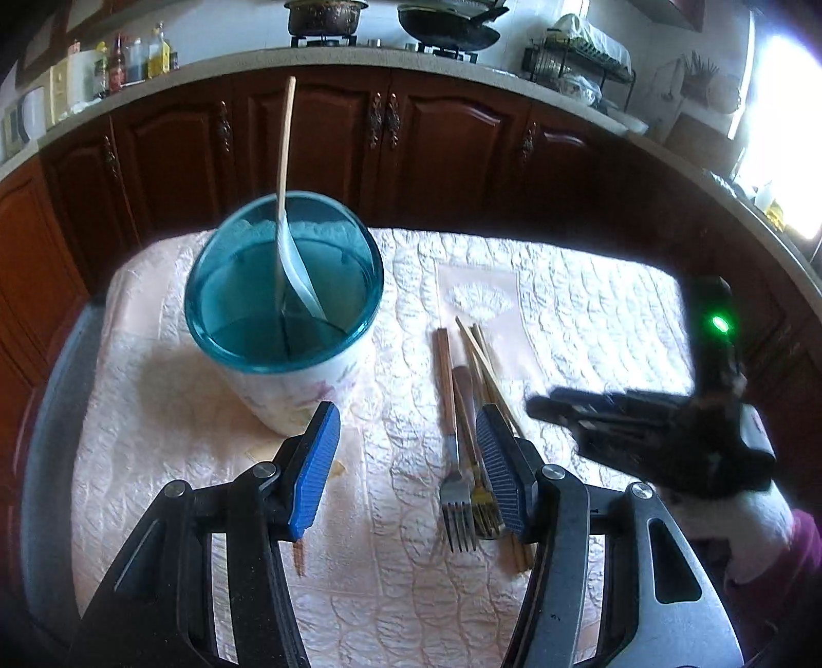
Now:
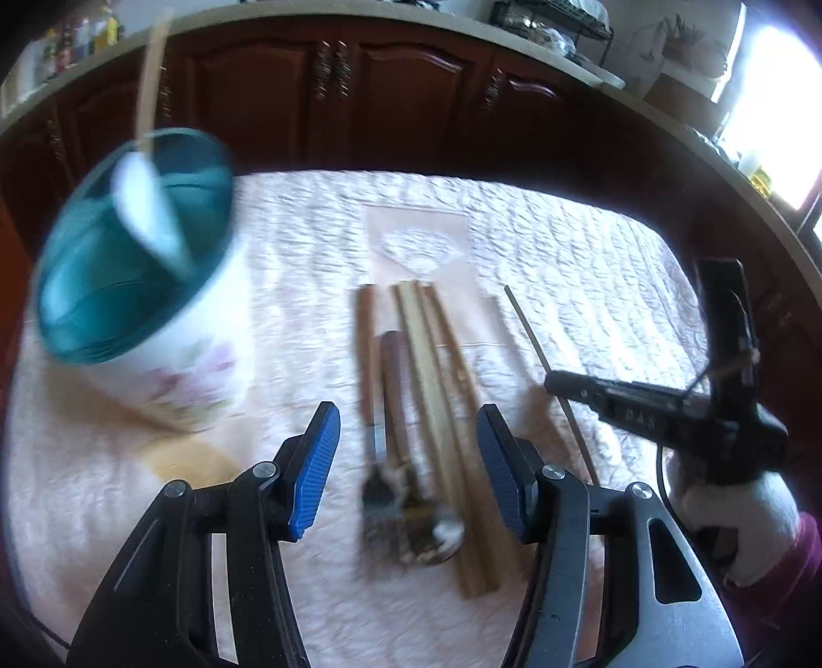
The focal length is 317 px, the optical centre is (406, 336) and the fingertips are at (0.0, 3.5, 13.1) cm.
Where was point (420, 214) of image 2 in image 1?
[480, 271]
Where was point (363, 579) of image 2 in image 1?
[440, 554]
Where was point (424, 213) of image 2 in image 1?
[484, 271]
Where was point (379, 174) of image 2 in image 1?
[447, 236]
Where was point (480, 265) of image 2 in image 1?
[527, 315]
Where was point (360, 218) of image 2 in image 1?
[433, 273]
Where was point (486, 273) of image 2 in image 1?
[532, 320]
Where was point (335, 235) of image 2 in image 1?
[413, 286]
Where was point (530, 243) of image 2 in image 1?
[566, 295]
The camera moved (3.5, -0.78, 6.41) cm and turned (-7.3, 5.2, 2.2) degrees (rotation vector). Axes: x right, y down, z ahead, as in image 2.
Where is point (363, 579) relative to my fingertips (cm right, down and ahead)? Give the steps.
Match in image 1: (440, 554)
Lens distortion: too large to triangulate
Estimated depth ≈ 13.3 cm
Right of the camera ≈ -2.3 cm
Down from the camera ≈ 13.2 cm
Offset = (right, down, depth) - fingertips = (-2.3, 13.2, 13.3) - (0.0, 3.5, 13.1) = (-2.3, 9.7, 0.2) cm
Between the fingers? no
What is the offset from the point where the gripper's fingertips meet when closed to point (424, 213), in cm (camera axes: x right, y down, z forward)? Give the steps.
Match in image 1: (484, 271)
Lens distortion: too large to triangulate
Estimated depth ≈ 26.8 cm
Right of the camera ≈ 1.6 cm
Down from the camera ≈ -11.0 cm
Offset = (right, down, depth) - fingertips = (1.6, -11.0, 26.8) - (0.0, 3.5, 13.1) = (1.6, -14.5, 13.7) cm
Between the fingers? no
